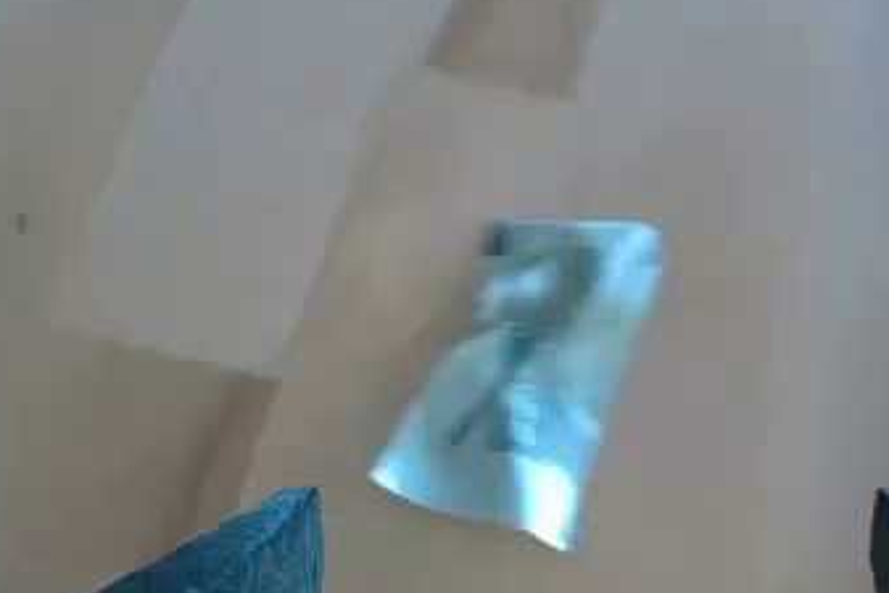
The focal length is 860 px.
The approach depth from the fingertips to the packet seen at (528, 378) is about 4.3 cm.
The side offset from the fingertips to the packet seen at (528, 378) works out to 1.0 cm left.
The vertical component of the packet seen at (528, 378)'s offset from the gripper axis, in the wrist image, is 0.3 cm up.
